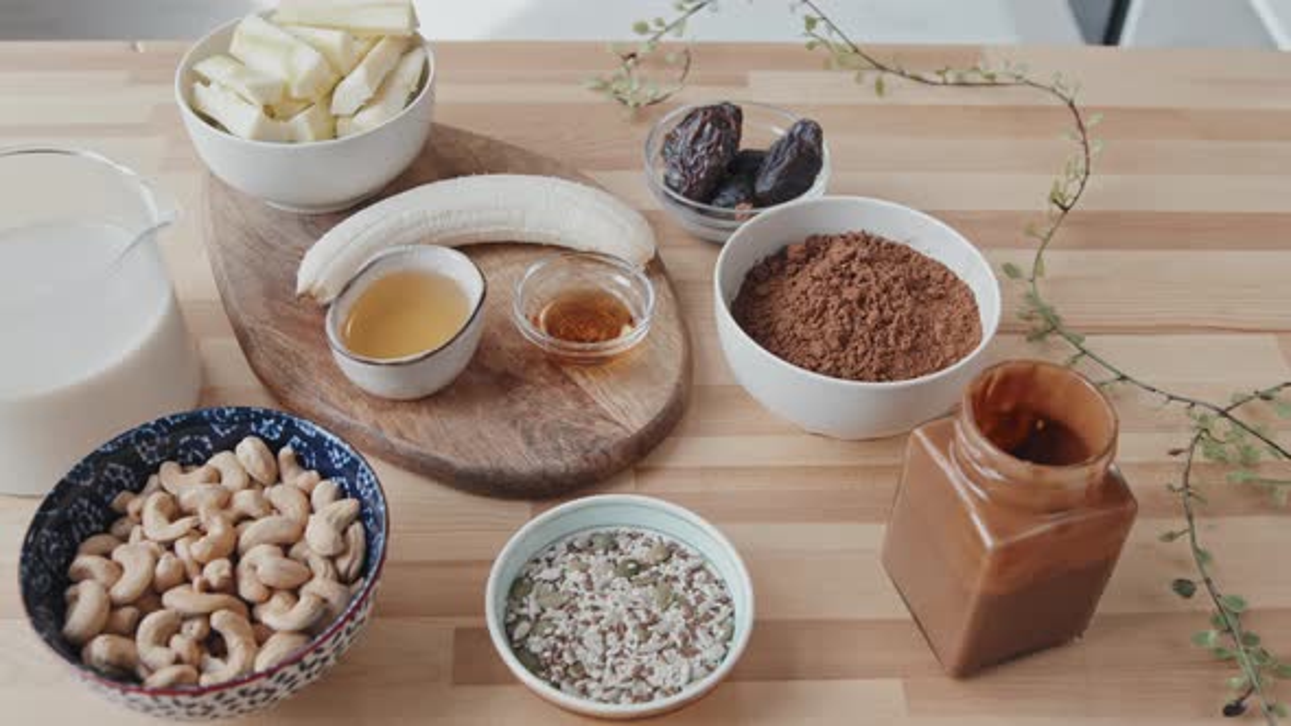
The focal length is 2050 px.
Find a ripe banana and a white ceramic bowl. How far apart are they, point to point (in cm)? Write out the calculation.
Ripe banana: pixel (475, 224), depth: about 95.4 cm
White ceramic bowl: pixel (836, 392), depth: about 85.3 cm
Gap in the image plane: about 17.6 cm
Depth gap = 95.4 - 85.3 = 10.1 cm
Straight-line distance = sqrt(gap in the image plane^2 + depth gap^2) = sqrt(17.6^2 + 10.1^2) = 20.3 cm
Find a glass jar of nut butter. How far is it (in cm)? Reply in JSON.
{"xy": [1009, 517], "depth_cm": 74.6}
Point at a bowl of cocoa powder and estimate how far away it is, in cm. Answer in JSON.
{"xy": [854, 313], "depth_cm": 88.8}
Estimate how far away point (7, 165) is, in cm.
88.6
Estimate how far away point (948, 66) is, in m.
1.119
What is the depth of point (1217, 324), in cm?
96.0
